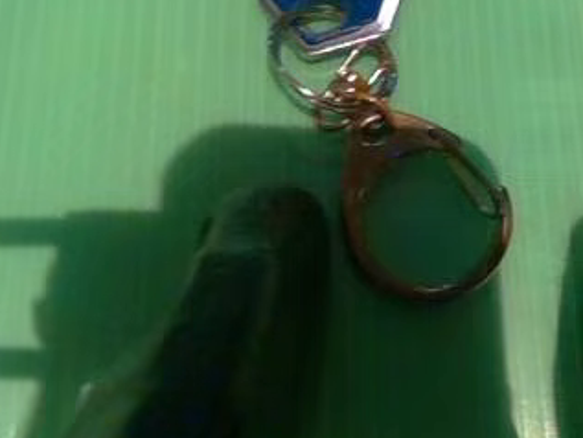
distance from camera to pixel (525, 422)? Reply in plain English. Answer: Pixel (525, 422) sits about 10.0 cm away.
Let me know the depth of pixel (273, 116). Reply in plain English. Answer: That's 11.4 cm.
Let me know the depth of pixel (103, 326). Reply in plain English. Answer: Approximately 11.0 cm.
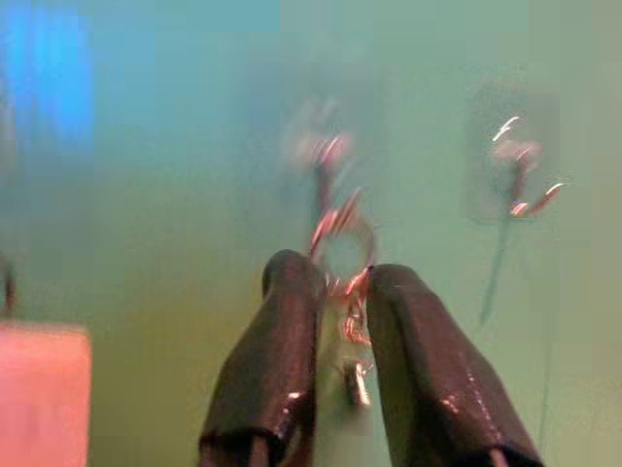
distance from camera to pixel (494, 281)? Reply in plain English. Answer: Pixel (494, 281) sits about 16.1 cm away.
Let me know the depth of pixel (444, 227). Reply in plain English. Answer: That's 14.6 cm.
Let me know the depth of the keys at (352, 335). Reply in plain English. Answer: Approximately 12.7 cm.
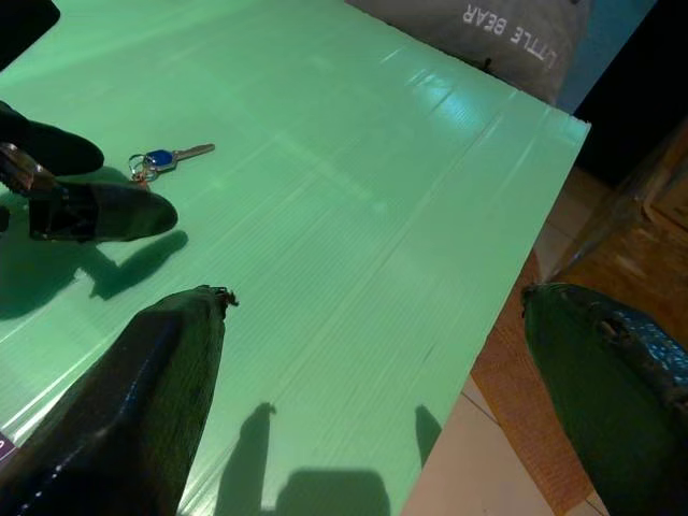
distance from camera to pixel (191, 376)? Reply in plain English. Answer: Pixel (191, 376) sits about 7.8 cm away.
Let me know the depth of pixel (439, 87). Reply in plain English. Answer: That's 40.5 cm.
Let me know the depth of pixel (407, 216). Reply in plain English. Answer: Approximately 29.4 cm.
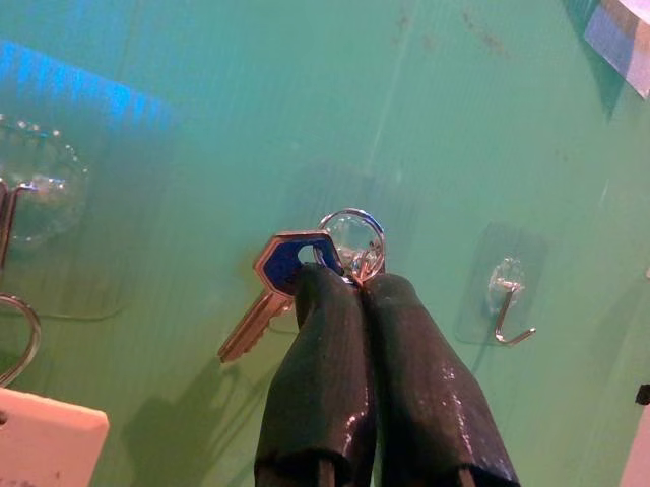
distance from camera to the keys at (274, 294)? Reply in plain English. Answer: The keys at (274, 294) sits about 11.6 cm away.
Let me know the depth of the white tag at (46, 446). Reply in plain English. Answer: That's 8.9 cm.
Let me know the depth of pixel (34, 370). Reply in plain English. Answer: Approximately 10.1 cm.
